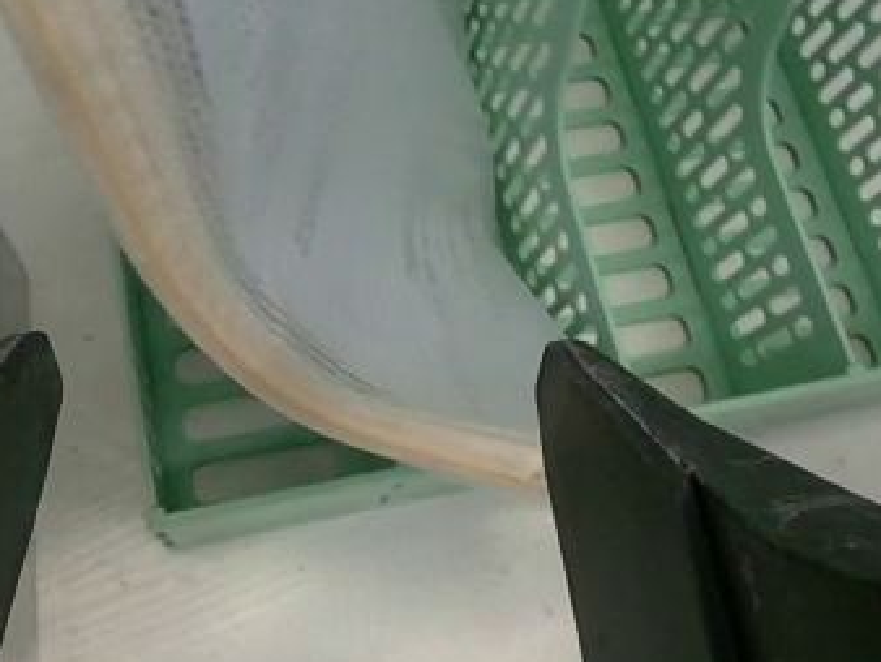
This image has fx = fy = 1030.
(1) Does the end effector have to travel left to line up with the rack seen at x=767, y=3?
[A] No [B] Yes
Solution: A
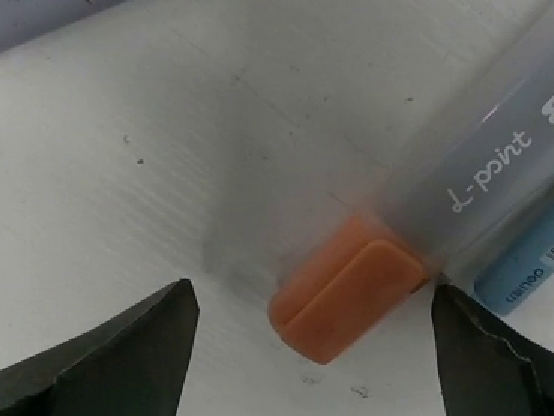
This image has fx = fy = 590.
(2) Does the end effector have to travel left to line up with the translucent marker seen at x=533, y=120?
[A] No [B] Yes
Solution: A
